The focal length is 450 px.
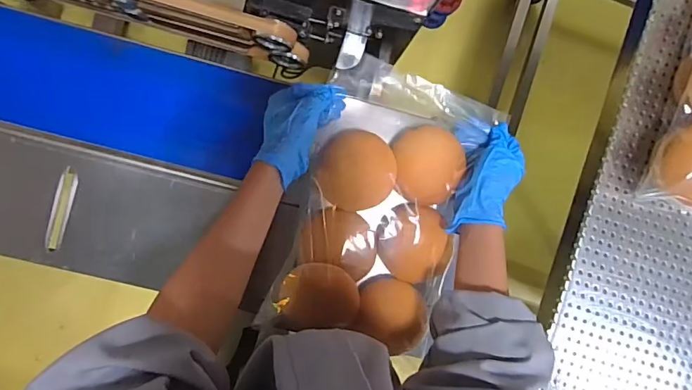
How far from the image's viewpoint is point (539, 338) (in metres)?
0.428

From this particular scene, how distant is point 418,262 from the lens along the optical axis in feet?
1.836

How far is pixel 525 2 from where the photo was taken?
49.36 inches

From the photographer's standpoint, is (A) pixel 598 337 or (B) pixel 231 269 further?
(A) pixel 598 337

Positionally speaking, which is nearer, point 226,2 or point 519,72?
point 226,2

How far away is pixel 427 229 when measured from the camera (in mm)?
553

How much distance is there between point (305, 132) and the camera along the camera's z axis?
1.570 ft

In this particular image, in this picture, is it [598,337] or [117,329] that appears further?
[598,337]

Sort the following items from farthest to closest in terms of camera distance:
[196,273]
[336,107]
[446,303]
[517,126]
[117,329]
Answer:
[517,126], [336,107], [446,303], [196,273], [117,329]

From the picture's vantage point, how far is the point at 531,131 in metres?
1.228

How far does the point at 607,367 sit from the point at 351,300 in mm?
336

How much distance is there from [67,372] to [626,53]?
69.4 cm

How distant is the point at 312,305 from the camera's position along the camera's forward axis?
1.707ft

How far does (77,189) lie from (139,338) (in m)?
0.324

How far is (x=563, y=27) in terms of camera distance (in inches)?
47.35

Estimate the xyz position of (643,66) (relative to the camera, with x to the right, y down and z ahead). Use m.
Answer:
(0.373, -0.161, 0.560)

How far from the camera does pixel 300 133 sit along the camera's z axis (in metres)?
0.474

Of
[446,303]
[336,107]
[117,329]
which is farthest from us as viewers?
[336,107]

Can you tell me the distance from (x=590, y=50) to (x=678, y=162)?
2.403 feet

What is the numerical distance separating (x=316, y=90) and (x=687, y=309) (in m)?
0.544

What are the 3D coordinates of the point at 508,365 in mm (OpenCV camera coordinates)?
(149, 156, 409)

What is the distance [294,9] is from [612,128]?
1.360 ft

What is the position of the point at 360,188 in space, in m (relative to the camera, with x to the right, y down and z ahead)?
(0.017, -0.008, 0.535)
